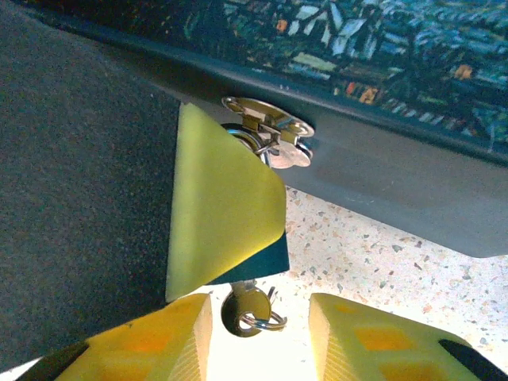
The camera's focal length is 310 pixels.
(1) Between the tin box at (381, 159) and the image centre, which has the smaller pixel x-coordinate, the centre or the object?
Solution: the centre
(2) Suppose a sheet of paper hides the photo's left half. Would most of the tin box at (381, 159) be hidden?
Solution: no
